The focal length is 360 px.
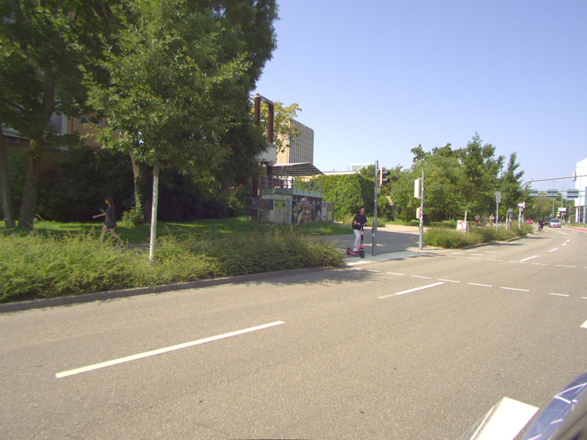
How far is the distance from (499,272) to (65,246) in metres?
10.5

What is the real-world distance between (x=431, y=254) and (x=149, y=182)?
17217 mm

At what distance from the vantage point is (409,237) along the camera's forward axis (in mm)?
21937

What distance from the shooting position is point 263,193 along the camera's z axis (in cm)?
2559

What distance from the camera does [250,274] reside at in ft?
28.4

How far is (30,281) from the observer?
573 centimetres

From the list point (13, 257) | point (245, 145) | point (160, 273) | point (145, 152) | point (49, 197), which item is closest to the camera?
point (13, 257)

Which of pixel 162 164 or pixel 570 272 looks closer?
pixel 162 164

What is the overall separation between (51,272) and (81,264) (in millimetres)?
570

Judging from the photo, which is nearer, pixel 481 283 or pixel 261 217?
pixel 481 283

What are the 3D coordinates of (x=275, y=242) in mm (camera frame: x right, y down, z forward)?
(-467, 567, 9322)

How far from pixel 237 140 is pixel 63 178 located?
47.7ft

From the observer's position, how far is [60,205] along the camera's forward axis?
2264 cm

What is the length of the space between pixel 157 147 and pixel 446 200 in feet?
145

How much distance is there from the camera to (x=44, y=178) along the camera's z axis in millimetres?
23053

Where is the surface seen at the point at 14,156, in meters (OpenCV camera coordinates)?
(-16.09, -3.55, 20.11)

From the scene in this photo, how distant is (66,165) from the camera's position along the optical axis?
23.2 m

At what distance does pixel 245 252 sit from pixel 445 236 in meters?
13.1

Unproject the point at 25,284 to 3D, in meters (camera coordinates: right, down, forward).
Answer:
(-4.42, 1.02, 5.78)

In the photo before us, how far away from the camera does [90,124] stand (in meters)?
7.70

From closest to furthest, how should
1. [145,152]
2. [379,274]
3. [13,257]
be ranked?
[13,257] → [145,152] → [379,274]

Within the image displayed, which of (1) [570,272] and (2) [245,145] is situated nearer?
(1) [570,272]

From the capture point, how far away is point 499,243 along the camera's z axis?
2147 cm
